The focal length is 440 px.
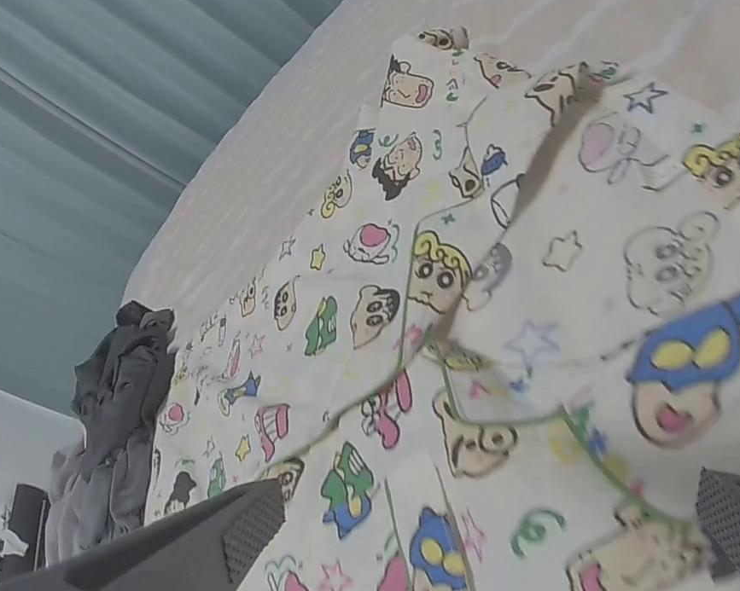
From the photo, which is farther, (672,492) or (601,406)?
(601,406)

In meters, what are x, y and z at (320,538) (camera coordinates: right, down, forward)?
(-0.033, 0.140, 0.246)

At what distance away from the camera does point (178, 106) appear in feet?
4.907

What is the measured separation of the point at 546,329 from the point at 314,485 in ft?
0.582

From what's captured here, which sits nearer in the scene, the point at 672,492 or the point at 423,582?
the point at 672,492

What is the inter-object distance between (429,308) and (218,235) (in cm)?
62.1

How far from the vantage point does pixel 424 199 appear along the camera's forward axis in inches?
11.63

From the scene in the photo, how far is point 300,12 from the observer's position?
4.441 feet

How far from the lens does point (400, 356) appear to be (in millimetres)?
258

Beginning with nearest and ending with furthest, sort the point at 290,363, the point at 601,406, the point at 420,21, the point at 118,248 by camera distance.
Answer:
1. the point at 601,406
2. the point at 290,363
3. the point at 420,21
4. the point at 118,248

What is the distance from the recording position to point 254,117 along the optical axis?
3.594 ft

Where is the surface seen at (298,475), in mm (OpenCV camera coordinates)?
(-51, 120, 293)

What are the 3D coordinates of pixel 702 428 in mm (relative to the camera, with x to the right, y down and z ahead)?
(106, 47, 116)

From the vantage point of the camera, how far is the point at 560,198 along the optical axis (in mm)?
208

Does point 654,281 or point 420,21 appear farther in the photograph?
point 420,21

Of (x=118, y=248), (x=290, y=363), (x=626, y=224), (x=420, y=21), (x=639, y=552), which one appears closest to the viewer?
(x=639, y=552)

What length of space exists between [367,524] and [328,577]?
0.138 feet

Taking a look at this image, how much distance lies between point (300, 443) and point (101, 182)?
1706 mm

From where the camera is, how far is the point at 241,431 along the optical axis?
15.13 inches

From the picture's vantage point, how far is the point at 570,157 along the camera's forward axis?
0.212m

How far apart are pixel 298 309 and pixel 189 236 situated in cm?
71.8

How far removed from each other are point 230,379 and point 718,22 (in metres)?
0.493

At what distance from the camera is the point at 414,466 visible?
21.3 centimetres
